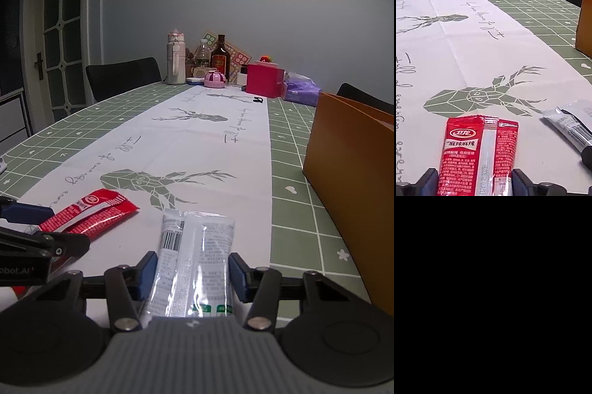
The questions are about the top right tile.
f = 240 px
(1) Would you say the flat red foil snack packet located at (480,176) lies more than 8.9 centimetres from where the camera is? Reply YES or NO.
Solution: YES.
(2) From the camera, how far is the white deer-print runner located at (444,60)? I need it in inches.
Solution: Estimated at 12.5 inches.
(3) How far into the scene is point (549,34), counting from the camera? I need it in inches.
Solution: 16.7 inches from the camera.
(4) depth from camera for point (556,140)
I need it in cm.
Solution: Its depth is about 20.5 centimetres.
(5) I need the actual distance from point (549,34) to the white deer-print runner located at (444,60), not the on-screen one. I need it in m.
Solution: Around 0.212 metres, point to point.
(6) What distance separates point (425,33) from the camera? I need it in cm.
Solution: Maybe 39.7 centimetres.
